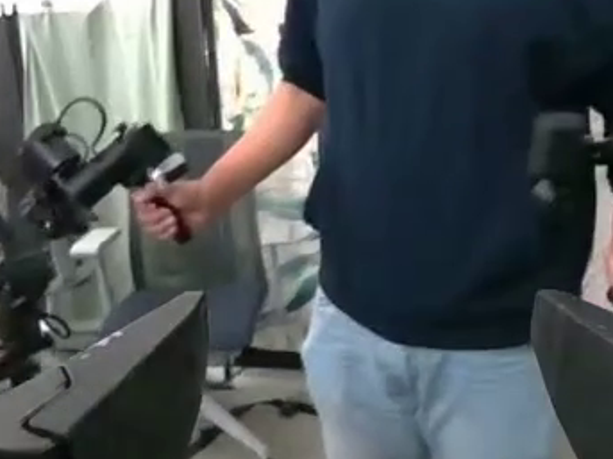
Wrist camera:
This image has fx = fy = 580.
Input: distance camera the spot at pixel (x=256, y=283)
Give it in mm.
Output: 2279
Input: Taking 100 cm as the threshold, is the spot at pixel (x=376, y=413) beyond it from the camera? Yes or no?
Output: No.
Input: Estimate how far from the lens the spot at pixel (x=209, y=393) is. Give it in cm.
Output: 250.7
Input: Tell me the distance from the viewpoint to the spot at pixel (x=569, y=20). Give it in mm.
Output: 480
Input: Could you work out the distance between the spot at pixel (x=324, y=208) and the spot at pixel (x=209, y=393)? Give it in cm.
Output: 202.9
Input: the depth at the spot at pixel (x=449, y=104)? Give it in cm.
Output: 52.8
